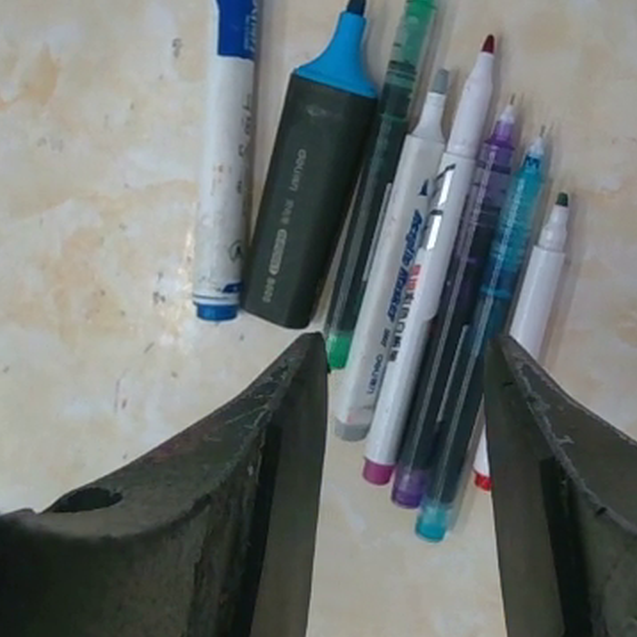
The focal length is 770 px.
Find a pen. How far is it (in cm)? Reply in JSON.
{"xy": [497, 283], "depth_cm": 21.4}
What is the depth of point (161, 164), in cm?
25.5
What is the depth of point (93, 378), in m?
0.271
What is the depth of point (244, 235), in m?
0.239
